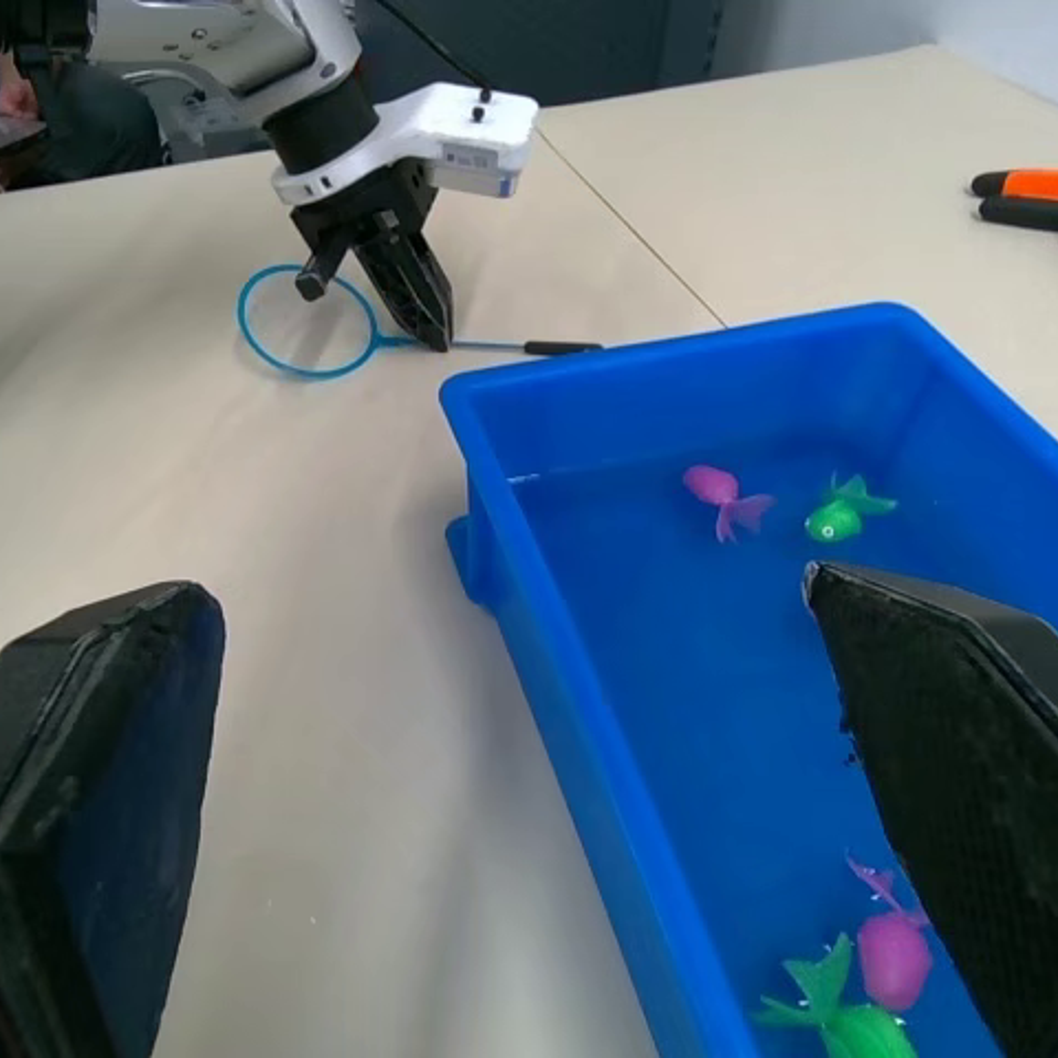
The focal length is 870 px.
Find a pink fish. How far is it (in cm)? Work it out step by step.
Location: (713, 486)
Endpoints: (684, 484), (759, 526)
Span in the image = sqrt((759 - 684)**2 + (526 - 484)**2) = 86 px
Physical span ~ 3.5 cm
Distance = focal length * physical span / span in the image = 870 * 3.5 / 86 = 35.4 cm
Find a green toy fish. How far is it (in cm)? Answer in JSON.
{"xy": [865, 1019], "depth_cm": 21.8}
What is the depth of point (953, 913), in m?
0.072
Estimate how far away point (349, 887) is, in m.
0.271
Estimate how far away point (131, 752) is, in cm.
6.7
